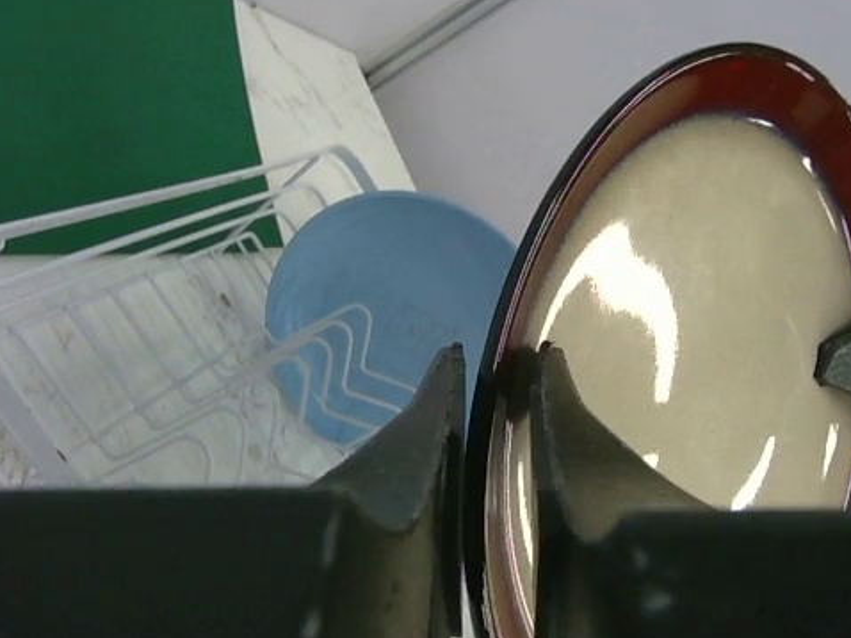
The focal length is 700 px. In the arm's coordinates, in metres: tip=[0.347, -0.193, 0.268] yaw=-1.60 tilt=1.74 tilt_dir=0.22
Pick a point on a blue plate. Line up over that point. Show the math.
Blue plate: pixel (389, 277)
Where the gripper would land: (500, 366)
Error right in the image ≈ 0.077 m, ignoring height (the point only appears left of the landing spot because of the viewpoint)
Error up in the image ≈ 0.260 m
Image right, in the arm's axes = (cos(yaw), sin(yaw)) = (cos(-1.60), sin(-1.60)) = (-0.029, -1.000)
Image up, in the arm's axes = (-sin(yaw), cos(yaw)) = (1.000, -0.029)
Move = error right × image right + error up × image up = 0.077 × (-0.029, -1.000) + 0.260 × (1.000, -0.029) = (0.258, -0.085) m
Goal = tip + move = (0.347, -0.193) + (0.258, -0.085) = (0.605, -0.278) m
Distance to move = √(0.258² + (-0.085)²) = 0.272 m
Already lined up (within 0.02 m)? 0.272 ≥ 0.02, so no
